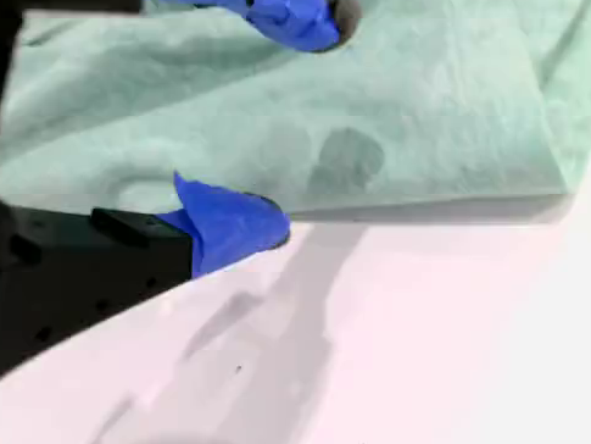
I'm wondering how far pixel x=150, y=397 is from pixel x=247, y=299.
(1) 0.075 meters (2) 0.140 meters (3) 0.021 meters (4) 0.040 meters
4
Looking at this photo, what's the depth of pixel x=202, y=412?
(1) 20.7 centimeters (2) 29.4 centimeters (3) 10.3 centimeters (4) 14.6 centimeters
4
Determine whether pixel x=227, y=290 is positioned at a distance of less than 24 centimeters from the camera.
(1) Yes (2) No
1
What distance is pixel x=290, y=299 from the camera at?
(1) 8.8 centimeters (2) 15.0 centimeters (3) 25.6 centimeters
2
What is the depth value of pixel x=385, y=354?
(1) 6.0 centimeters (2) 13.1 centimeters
2
